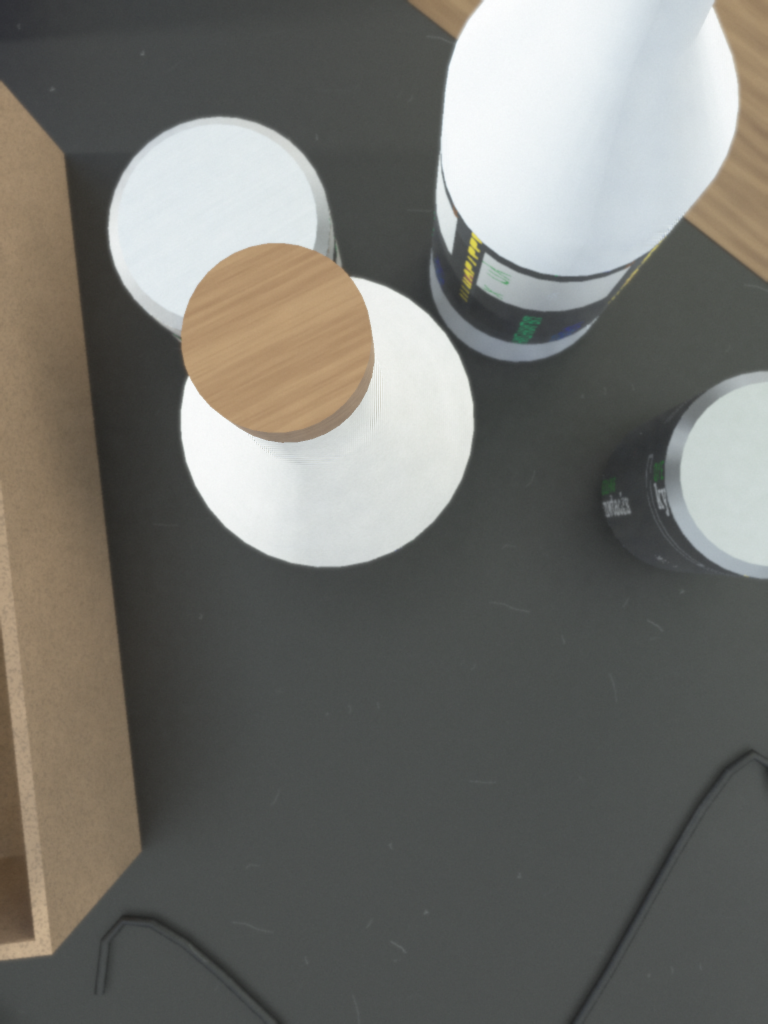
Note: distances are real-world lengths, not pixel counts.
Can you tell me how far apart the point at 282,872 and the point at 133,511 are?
0.541ft

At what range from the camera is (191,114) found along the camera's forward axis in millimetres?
483

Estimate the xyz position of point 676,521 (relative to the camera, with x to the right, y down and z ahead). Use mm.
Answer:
(93, 3, 356)

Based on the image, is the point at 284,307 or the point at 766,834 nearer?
the point at 284,307

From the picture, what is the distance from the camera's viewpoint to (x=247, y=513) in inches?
10.77

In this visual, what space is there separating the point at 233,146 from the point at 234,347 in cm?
21.8

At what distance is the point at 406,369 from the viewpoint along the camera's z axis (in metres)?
0.253

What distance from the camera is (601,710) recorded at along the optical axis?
472 millimetres

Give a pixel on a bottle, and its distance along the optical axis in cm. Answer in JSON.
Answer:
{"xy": [304, 387], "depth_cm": 17.6}

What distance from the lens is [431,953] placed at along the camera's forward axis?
1.542 ft

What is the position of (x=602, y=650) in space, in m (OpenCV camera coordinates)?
(0.092, 0.058, 0.472)

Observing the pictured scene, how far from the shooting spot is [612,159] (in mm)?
264

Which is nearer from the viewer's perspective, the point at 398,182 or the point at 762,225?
the point at 398,182

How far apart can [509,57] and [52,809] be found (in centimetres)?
26.9

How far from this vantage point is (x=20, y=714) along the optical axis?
1.168ft

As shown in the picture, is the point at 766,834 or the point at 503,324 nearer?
the point at 503,324

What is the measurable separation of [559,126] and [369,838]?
31.4cm

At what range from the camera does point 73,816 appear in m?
0.390
